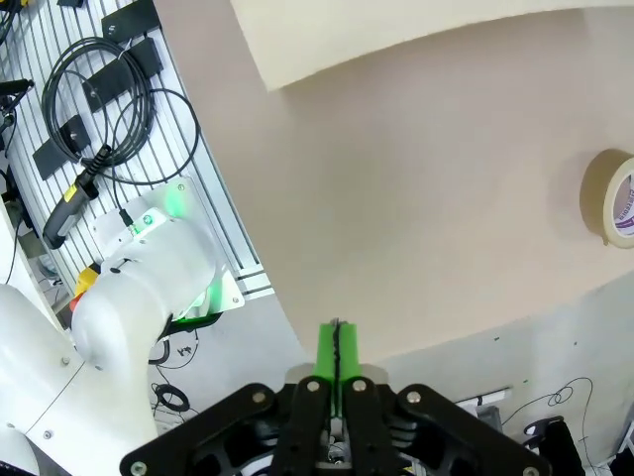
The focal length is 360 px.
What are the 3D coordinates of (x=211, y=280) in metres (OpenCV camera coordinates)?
(-0.180, 0.055, 0.563)

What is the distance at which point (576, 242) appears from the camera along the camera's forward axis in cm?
37.0

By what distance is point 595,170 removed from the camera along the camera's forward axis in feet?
1.046

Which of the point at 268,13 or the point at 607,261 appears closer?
the point at 268,13

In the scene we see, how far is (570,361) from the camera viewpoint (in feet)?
5.537

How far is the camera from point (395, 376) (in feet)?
5.800

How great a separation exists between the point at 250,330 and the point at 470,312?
1401 millimetres

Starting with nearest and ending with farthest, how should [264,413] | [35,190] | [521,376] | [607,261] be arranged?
1. [264,413]
2. [607,261]
3. [35,190]
4. [521,376]

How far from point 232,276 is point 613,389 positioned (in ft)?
8.949

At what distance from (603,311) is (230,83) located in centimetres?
213.4

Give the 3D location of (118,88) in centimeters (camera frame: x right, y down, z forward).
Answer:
(-32.3, -25.0, 46.5)

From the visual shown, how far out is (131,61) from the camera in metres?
0.436

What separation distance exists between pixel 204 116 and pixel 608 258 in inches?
21.02

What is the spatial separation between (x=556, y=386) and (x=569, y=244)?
6.600ft

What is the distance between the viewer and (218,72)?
1.079 ft

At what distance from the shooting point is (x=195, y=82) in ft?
1.097

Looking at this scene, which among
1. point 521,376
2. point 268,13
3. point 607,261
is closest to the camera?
point 268,13

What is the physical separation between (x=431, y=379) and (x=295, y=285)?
1.624 metres

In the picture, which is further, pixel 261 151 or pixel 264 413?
pixel 261 151

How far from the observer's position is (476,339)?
164.9cm

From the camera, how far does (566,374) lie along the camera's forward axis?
5.676ft

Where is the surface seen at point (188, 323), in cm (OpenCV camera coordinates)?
(-23.2, 13.5, 58.4)
